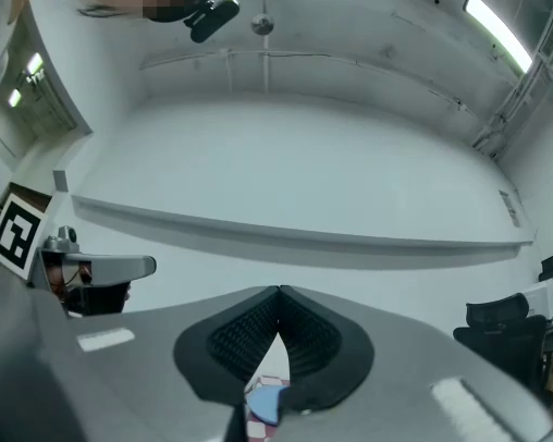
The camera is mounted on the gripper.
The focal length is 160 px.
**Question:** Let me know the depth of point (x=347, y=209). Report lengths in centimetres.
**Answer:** 87.5 centimetres

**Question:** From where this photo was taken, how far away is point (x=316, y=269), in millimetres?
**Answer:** 893 millimetres

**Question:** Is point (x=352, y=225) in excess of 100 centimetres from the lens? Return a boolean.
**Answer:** false

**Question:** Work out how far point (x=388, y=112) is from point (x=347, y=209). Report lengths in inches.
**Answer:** 63.0 inches

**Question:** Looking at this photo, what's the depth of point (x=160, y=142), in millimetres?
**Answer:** 1156 millimetres

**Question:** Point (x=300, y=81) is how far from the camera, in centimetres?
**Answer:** 138.0 centimetres

